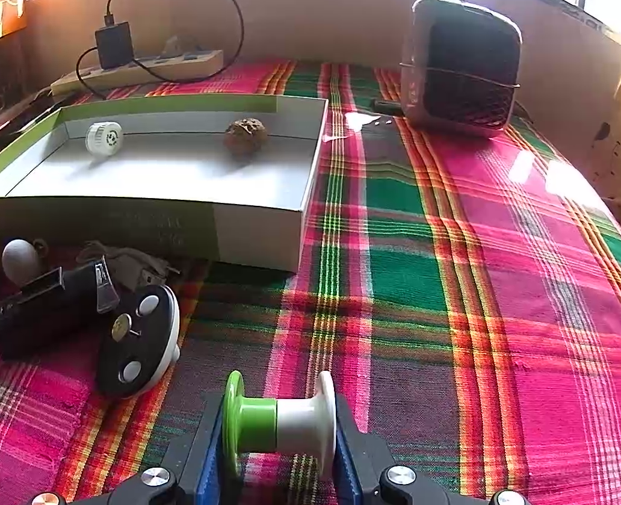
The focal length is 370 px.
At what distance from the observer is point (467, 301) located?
168mm

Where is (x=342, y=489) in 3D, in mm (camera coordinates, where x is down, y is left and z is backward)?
(59, -9, -79)

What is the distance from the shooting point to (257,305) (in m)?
0.156

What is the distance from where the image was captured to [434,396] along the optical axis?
0.129 metres

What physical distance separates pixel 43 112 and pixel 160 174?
0.866 ft

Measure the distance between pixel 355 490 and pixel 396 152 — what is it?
0.832ft

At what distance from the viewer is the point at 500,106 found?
0.300 meters

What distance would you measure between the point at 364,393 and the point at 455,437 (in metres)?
0.039

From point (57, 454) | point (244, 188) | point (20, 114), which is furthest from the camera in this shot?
point (20, 114)

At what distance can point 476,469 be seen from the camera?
0.107 metres

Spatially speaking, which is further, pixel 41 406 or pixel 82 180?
pixel 82 180

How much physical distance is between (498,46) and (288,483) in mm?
357

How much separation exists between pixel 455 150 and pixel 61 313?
310 mm

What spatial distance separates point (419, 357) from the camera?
0.142 meters

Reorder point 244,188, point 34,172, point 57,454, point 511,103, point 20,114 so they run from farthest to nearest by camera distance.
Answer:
point 20,114 > point 511,103 > point 34,172 > point 244,188 > point 57,454

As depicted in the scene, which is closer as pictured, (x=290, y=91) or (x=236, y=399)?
(x=236, y=399)

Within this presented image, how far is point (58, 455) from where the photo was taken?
9.6 cm

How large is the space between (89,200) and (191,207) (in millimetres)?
54

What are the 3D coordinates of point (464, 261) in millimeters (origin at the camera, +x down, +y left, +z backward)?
(3, -83, -189)

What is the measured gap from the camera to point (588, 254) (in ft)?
0.705

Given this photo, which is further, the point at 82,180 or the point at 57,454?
the point at 82,180

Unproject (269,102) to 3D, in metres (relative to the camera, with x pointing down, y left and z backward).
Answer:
(-0.112, 0.028, -0.259)

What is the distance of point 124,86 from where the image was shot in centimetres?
42.4
